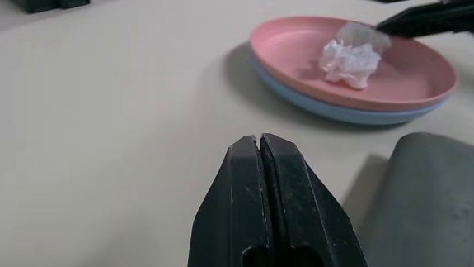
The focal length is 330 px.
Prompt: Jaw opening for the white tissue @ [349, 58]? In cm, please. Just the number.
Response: 4.8

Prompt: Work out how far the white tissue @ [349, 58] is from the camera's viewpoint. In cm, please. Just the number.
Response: 29.8

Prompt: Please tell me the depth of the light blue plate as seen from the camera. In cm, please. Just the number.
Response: 26.3

